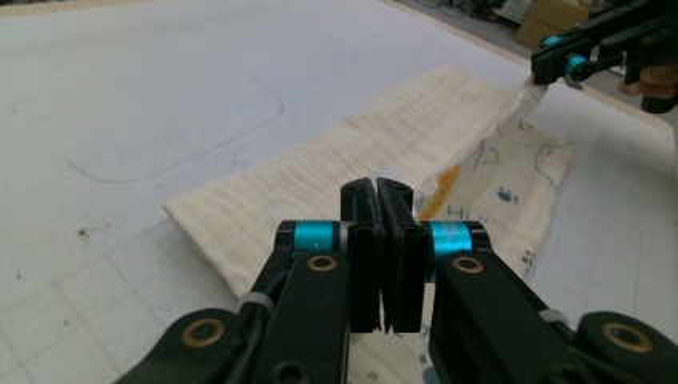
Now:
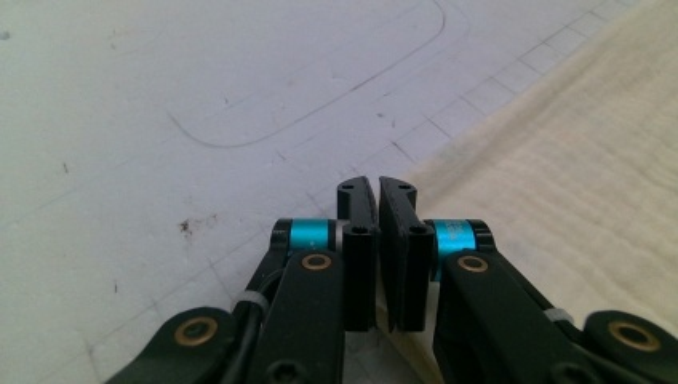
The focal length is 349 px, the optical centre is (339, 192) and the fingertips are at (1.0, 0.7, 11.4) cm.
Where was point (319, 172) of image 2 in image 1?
[190, 197]
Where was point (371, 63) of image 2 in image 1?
[230, 131]
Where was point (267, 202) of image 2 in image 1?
[150, 215]
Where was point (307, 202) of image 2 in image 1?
[182, 215]
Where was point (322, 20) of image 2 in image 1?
[195, 102]
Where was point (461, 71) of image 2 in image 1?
[290, 137]
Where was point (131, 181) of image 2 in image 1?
[32, 205]
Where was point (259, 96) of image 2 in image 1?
[145, 149]
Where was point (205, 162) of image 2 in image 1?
[100, 191]
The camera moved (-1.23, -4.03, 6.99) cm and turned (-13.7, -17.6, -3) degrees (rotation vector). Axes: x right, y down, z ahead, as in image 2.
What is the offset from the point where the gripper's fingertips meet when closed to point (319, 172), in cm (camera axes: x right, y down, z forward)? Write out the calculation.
In image 1: (190, 197)
Lens distortion: small
With the camera's turn undone = (190, 197) rotated by (13.7, 17.6, 3) degrees = (305, 110)
Shift in y = 110 - 172 = -62 px
Pixels from centre = 110 - 192 = -82 px
Depth = (focal length * move down - pixels from centre * move ahead) / shift = (349 * (-4.03) - (-82) * 6.99) / (-62) = (-1406.47 - (-573.18)) / (-62) = -833.29 / (-62) = 13.4 cm
Right of the camera = (x - centre x) * depth / focal length = (319 - 339) * 13.4 / 349 = -0.8 cm
Down from the camera = (y - centre y) * depth / focal length = (172 - 192) * 13.4 / 349 = -0.8 cm
Offset = (right, down, depth) - fingertips = (-0.8, -0.8, 13.4) - (1.0, 0.7, 11.4) = (-1.8, -1.5, 2.0) cm
If I closed now, would that point be between the fingertips? no
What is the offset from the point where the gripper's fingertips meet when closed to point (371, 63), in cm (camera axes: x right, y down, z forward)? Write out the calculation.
In image 1: (230, 131)
Lens distortion: small
With the camera's turn undone = (230, 131) rotated by (13.7, 17.6, 3) degrees = (343, 41)
Shift in x = 343 - 371 = -28 px
Pixels from centre = 343 - 339 = 4 px
Depth = (focal length * move right - pixels from centre * move ahead) / shift = (349 * (-1.23) - 4 * 6.99) / (-28) = (-429.27 - 27.96) / (-28) = -457.23 / (-28) = 16.3 cm
Right of the camera = (x - centre x) * depth / focal length = (371 - 339) * 16.3 / 349 = 1.5 cm
Down from the camera = (y - centre y) * depth / focal length = (63 - 192) * 16.3 / 349 = -6.0 cm
Offset = (right, down, depth) - fingertips = (1.5, -6.0, 16.3) - (1.0, 0.7, 11.4) = (0.5, -6.7, 4.9) cm
If I closed now, would that point be between the fingertips? no
